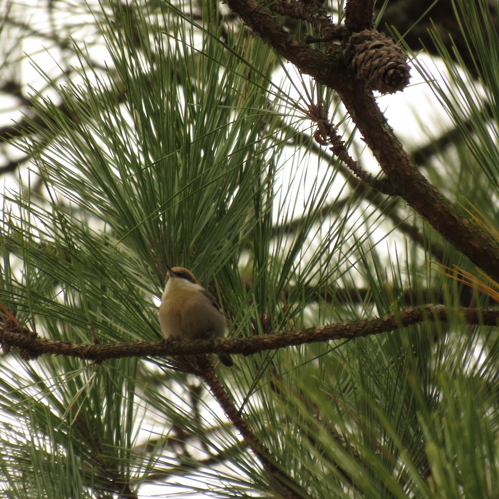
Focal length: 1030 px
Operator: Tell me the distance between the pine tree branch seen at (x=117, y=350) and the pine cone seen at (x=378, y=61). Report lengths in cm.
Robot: 36.2 centimeters
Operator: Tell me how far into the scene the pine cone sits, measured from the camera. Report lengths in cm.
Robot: 80.2 centimeters
